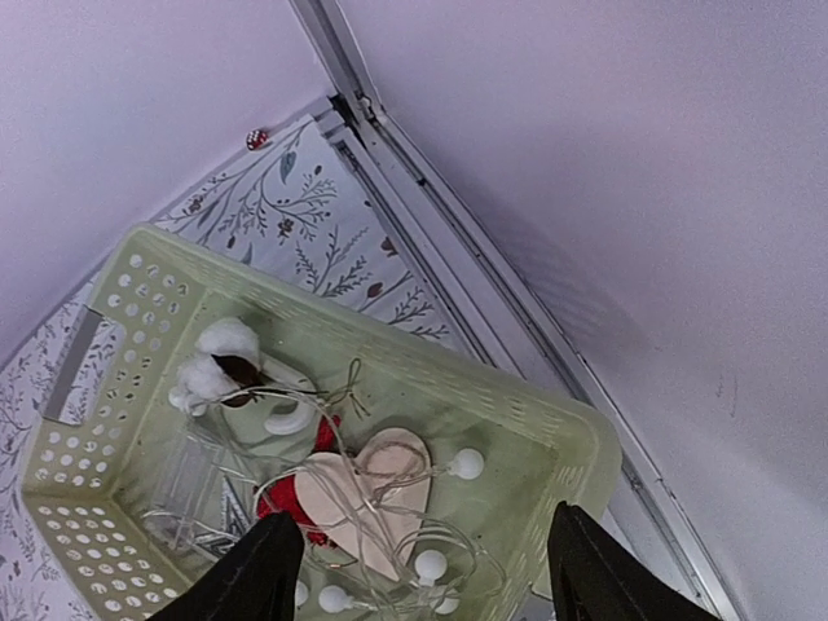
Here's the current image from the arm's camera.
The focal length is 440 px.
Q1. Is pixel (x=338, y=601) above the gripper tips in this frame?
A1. No

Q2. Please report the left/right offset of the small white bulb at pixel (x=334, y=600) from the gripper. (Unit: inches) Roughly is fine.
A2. Left: 2 in

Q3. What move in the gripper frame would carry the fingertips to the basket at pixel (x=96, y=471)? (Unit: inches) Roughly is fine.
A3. Left: 9 in, down: 5 in, forward: 4 in

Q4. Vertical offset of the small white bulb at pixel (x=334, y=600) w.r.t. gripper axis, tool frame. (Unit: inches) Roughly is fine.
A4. Down: 6 in

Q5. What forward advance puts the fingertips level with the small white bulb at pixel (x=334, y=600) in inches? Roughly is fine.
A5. ~2 in

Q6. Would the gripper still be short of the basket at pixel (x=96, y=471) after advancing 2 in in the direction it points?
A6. Yes

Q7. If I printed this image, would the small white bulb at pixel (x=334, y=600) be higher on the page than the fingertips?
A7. No

